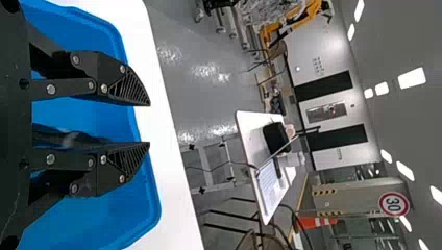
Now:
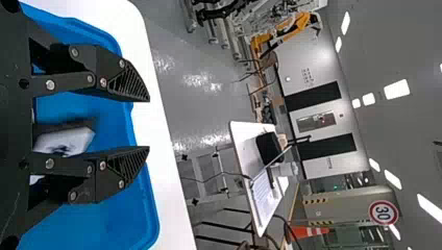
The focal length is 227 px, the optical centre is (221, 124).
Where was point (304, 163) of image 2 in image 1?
[314, 154]
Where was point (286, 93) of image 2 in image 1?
[295, 83]
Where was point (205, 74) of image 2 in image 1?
[213, 64]
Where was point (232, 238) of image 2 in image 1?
[239, 226]
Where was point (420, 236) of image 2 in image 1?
[432, 229]
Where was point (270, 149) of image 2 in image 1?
[277, 139]
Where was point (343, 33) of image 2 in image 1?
[356, 20]
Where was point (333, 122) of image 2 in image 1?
[343, 113]
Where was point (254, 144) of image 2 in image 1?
[261, 134]
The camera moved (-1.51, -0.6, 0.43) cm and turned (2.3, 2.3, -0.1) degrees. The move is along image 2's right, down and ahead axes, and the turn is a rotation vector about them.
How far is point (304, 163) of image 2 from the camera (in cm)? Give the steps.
Match in image 1: (314, 154)
Lens distortion: small
With the camera's turn undone = (314, 154) rotated by (-2.3, -2.3, 0.1) degrees = (304, 163)
Shift in x = 304 − 304 = 0 px, too small to triangulate
Depth ≈ 875.6 cm
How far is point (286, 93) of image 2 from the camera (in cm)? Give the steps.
Match in image 1: (295, 83)
Lens distortion: small
With the camera's turn undone = (295, 83) rotated by (-2.3, -2.3, 0.1) degrees = (285, 93)
Shift in x = 285 − 286 = -1 px, too small to triangulate
Depth ≈ 928.8 cm
